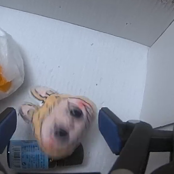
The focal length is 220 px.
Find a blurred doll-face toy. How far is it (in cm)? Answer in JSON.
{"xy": [60, 121], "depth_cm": 13.8}
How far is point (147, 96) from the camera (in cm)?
20.1
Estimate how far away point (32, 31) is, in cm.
23.1
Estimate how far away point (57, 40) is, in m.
0.229
